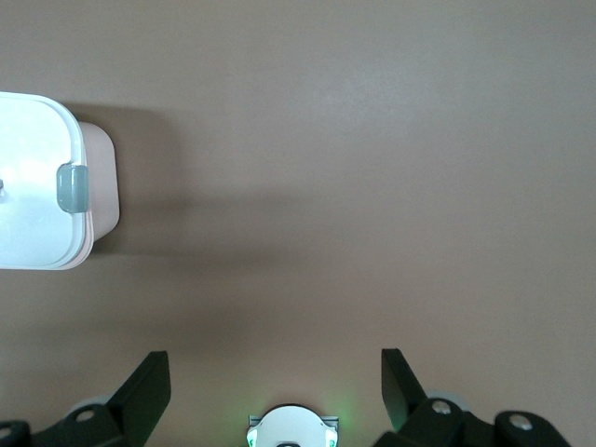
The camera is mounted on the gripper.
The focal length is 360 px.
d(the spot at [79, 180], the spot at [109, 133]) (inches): 7
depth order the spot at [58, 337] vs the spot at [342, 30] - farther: spot at [58, 337]
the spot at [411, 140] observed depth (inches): 24
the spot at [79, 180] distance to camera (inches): 19
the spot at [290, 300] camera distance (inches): 27
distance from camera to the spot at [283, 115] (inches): 24
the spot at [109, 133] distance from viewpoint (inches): 24
